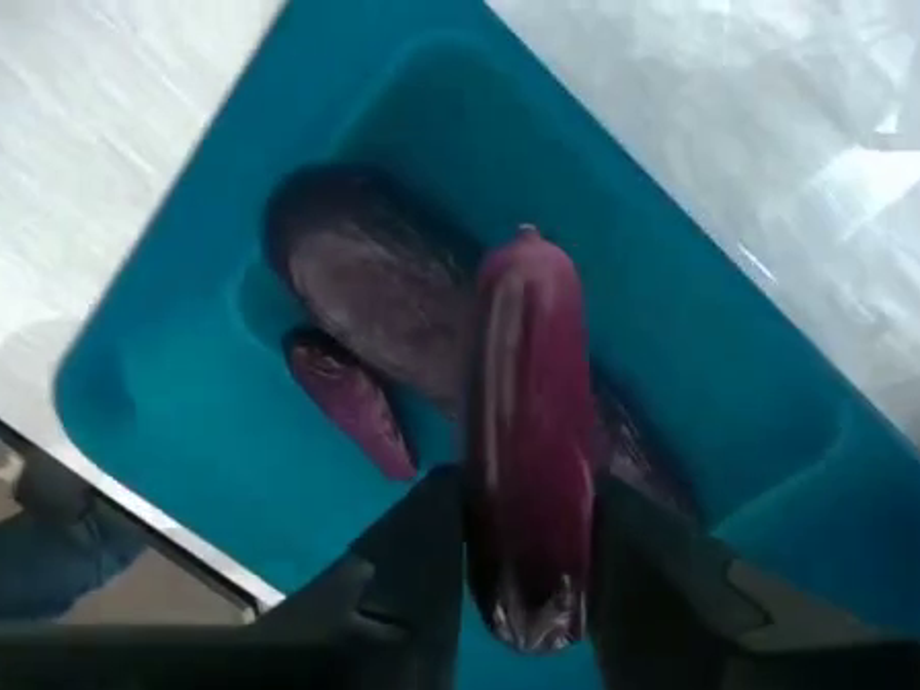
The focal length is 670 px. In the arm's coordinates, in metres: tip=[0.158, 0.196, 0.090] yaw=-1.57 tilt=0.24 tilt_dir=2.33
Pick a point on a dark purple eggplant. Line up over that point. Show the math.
Dark purple eggplant: at (530, 434)
Going straight down, the gripper lands at: (525, 488)
Offset right in the picture ≈ 0.001 m
Offset up in the picture ≈ 0.019 m
Picture right, in the arm's axes = (cos(yaw), sin(yaw)) = (cos(-1.57), sin(-1.57)) = (0.001, -1.000)
Picture up, in the arm's axes = (-sin(yaw), cos(yaw)) = (1.000, 0.001)
Move = offset right × picture right + offset up × picture up = 0.001 × (0.001, -1.000) + 0.019 × (1.000, 0.001) = (0.019, -0.001) m
Target = tip + move = (0.158, 0.196) + (0.019, -0.001) = (0.177, 0.195) m
Length of the move = √(0.019² + (-0.001)²) = 0.019 m
Already lined up (within 0.02 m)? 0.019 < 0.02, so yes
